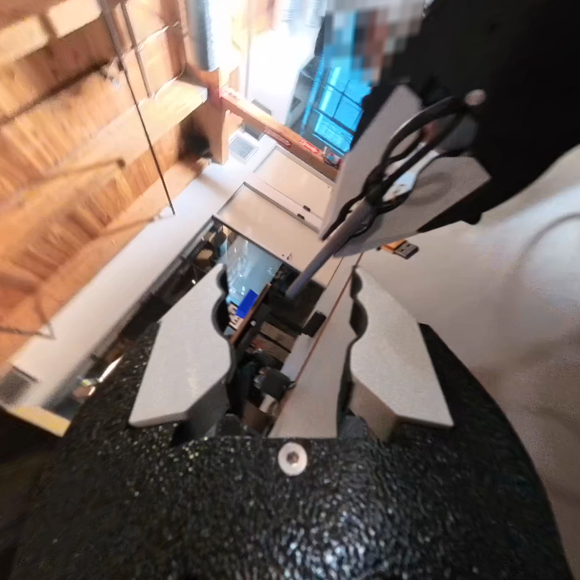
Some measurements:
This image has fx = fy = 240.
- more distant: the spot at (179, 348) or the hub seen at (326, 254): hub seen at (326, 254)
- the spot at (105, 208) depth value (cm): 345.5
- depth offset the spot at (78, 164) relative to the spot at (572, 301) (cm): 248.9
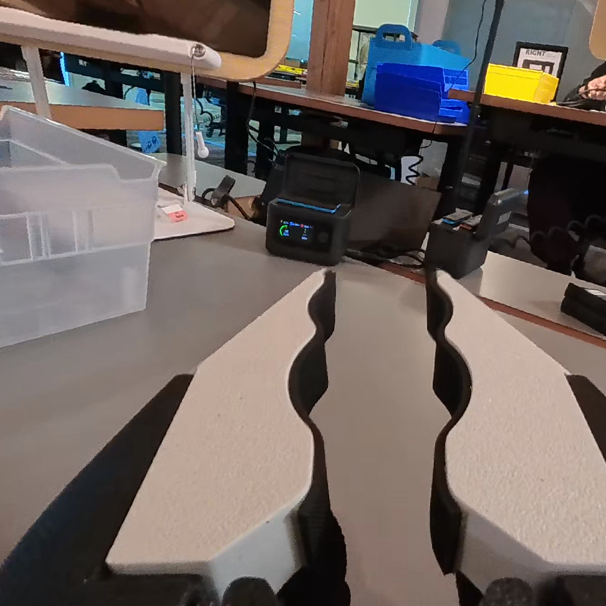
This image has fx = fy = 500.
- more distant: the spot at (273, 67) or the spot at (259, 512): spot at (273, 67)
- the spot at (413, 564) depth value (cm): 18.9
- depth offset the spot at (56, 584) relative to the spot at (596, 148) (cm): -132.2
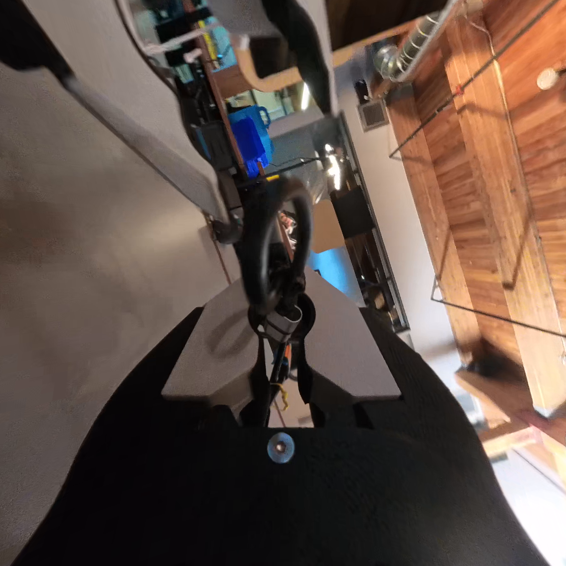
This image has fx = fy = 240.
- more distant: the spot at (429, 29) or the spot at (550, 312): spot at (550, 312)
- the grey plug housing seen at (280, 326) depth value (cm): 9.9
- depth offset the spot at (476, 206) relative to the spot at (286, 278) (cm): 304.7
